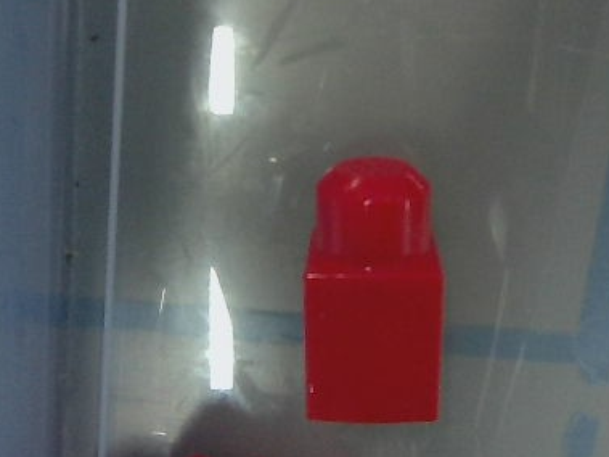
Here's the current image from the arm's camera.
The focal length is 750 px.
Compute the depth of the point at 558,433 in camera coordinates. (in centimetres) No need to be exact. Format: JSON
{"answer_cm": 22}

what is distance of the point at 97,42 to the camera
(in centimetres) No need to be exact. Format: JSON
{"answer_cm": 18}

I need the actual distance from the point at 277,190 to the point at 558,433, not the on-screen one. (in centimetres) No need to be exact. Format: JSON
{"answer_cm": 11}

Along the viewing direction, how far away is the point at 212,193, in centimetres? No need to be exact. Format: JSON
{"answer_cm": 20}

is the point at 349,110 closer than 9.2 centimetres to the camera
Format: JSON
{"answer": false}

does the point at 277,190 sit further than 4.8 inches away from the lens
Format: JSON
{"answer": true}

